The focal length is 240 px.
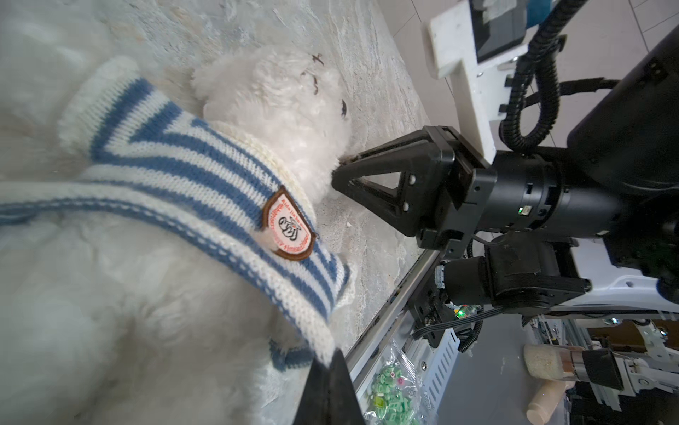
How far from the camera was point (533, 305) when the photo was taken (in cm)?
26.3

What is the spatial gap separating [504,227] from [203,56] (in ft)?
0.968

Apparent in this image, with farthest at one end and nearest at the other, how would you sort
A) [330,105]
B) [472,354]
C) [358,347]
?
[472,354]
[358,347]
[330,105]

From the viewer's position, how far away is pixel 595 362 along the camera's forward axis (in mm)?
435

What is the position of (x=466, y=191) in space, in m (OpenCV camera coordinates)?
(0.085, -0.020, 0.146)

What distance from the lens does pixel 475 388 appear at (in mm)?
363

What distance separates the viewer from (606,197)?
6.12 inches

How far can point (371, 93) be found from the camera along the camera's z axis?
0.404 m

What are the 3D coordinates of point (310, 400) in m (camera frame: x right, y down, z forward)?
(-0.005, 0.046, 0.067)

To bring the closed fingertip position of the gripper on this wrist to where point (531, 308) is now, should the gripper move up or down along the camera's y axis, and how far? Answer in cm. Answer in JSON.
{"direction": "down", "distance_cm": 3.5}

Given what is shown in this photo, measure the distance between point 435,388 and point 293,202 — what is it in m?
0.318

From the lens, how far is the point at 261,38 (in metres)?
0.274

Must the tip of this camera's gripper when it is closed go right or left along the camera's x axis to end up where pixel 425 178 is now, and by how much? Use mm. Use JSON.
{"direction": "right", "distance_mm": 69}

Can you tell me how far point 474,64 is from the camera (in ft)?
0.443

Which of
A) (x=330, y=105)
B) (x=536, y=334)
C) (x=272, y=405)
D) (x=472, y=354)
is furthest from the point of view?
(x=536, y=334)

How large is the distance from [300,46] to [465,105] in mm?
256

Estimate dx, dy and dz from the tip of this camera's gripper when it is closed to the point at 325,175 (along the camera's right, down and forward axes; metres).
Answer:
(-0.001, -0.086, 0.085)

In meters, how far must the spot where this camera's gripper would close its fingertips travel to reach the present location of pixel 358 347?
0.176

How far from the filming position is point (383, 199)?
0.641 feet

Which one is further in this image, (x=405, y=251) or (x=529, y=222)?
(x=405, y=251)

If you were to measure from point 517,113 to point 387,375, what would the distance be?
0.248 m

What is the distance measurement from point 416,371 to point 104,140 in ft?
1.106

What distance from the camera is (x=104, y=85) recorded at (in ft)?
0.327

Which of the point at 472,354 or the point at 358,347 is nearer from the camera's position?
the point at 358,347

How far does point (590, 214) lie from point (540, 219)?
2.6 cm

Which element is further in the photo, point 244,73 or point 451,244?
point 451,244

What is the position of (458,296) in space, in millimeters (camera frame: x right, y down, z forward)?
(190, 95, 345)
